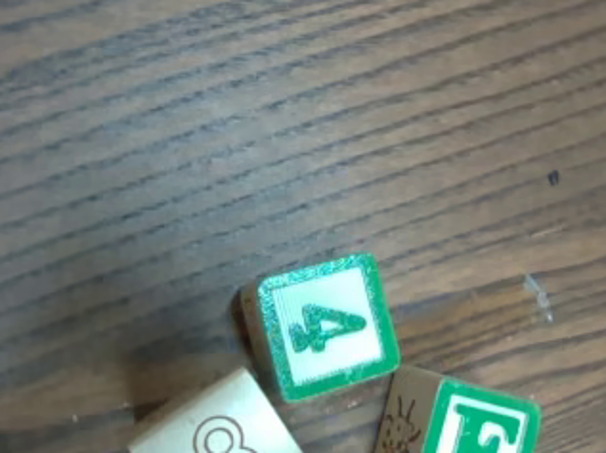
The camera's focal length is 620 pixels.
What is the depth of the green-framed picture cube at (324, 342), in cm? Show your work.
Actual size ≈ 2.9 cm
Edge pixels: (305, 269), (337, 389)
Size in the image = √((337 - 305)² + (389 - 269)²) = 124 px
Distance from the camera = focal length × actual size / size in the image = 620 × 2.9 / 124 = 14.5 cm
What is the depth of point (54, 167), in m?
0.16
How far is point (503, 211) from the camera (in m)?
0.19
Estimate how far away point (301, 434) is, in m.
0.17
